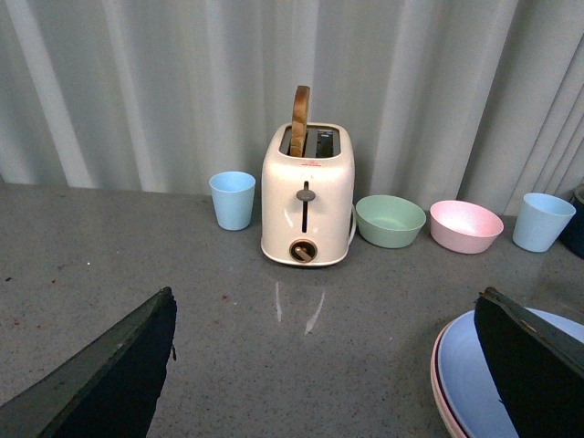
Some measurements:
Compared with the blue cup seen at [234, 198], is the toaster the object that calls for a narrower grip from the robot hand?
No.
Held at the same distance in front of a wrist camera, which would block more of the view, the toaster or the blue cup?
The toaster.
